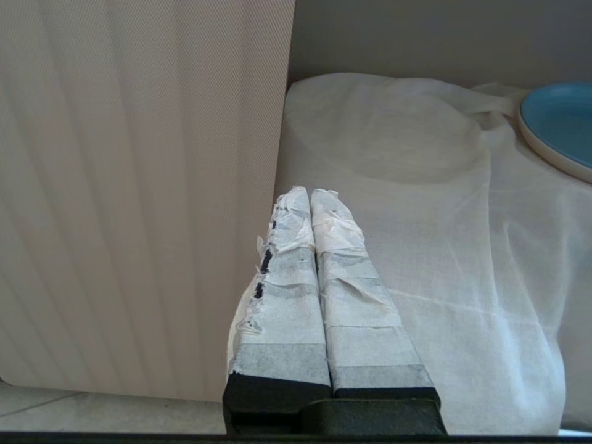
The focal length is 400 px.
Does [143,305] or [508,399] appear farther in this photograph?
[143,305]

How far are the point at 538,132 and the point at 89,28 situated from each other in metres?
0.464

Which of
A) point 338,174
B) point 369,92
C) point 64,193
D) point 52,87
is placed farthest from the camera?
point 369,92

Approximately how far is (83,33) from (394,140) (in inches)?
13.58

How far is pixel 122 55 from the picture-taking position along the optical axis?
0.261 meters

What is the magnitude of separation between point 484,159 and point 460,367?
0.765ft

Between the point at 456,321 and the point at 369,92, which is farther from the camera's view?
the point at 369,92

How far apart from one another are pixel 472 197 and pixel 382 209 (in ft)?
0.338

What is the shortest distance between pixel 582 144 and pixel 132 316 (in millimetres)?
564

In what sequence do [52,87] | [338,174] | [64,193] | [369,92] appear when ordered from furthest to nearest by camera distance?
[369,92] > [338,174] > [64,193] > [52,87]

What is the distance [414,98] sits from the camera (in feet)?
1.809

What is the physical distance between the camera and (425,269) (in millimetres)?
387

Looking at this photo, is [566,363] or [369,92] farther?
[369,92]

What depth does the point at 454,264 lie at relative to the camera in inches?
15.44

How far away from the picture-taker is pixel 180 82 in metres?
0.275

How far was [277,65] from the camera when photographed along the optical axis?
26.8 centimetres

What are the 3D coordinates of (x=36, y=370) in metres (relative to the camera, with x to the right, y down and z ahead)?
(-0.392, 0.225, 0.579)

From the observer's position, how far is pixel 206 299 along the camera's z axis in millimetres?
449

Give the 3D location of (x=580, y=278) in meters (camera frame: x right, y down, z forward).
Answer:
(0.295, 0.059, 0.430)

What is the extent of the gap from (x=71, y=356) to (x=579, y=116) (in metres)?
0.748

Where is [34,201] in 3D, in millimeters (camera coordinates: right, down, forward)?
(-237, -18, 350)

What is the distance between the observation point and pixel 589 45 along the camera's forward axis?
0.613 metres

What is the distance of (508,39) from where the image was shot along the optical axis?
0.608 metres
